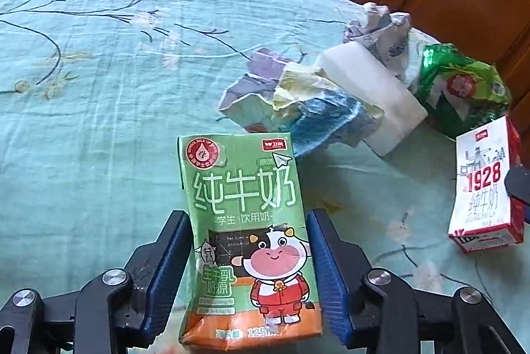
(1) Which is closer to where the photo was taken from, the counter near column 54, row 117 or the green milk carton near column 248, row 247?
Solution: green milk carton
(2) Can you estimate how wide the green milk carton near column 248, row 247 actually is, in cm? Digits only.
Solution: 4.0
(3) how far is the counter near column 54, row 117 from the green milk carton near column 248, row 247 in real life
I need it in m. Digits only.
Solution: 0.124
